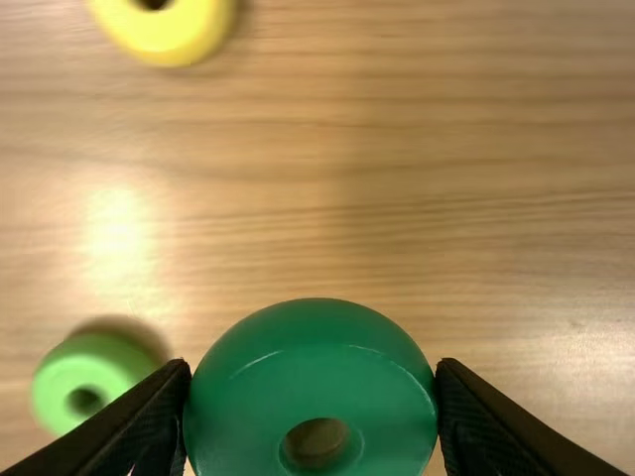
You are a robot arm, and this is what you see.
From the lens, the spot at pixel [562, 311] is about 8 in away.
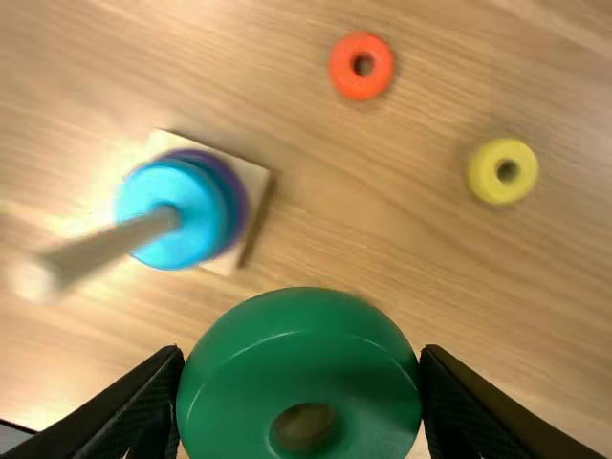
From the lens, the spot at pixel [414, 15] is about 10 in away.
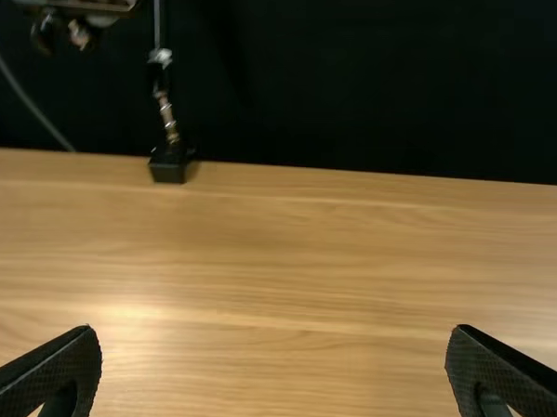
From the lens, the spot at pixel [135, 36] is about 19 in away.
